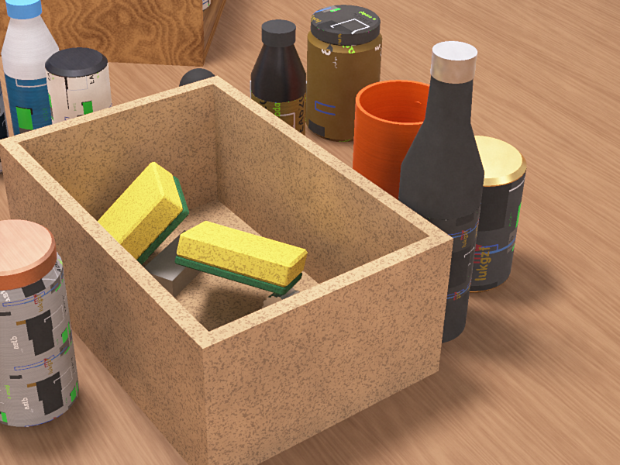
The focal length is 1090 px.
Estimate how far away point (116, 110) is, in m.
0.882
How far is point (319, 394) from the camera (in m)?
0.732
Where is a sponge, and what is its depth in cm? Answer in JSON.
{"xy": [146, 212], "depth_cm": 84.0}
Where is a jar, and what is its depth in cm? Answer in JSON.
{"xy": [340, 67], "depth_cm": 103.5}
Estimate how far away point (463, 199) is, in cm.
76.2
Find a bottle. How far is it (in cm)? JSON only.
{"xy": [449, 171], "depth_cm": 75.1}
